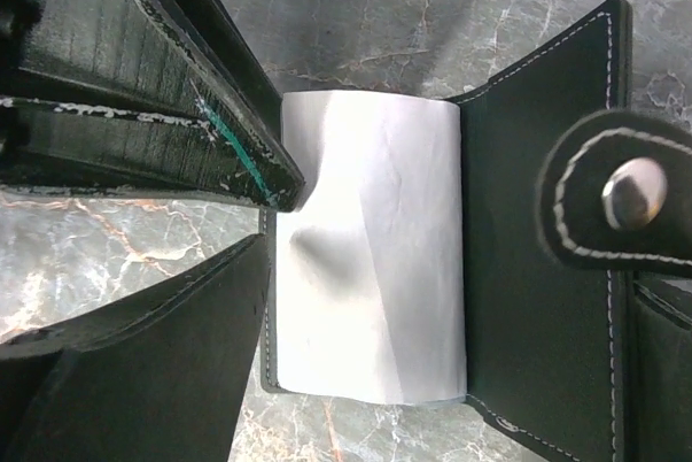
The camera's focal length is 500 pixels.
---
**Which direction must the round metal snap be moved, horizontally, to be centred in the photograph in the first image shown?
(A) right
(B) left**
(B)

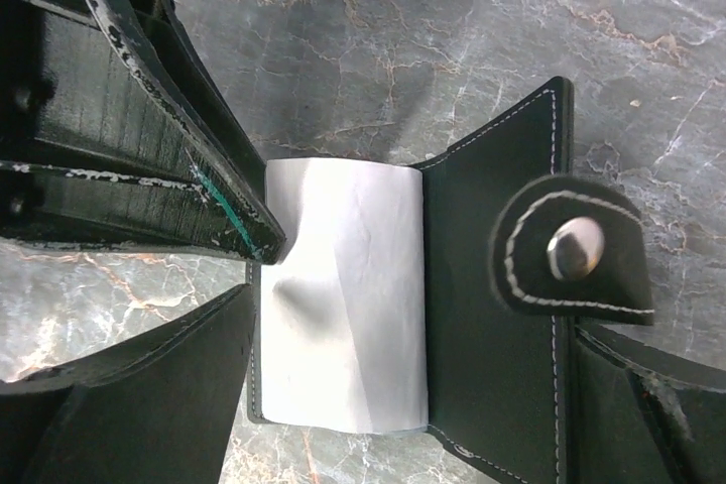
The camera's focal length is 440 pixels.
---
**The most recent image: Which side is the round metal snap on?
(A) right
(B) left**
(A)

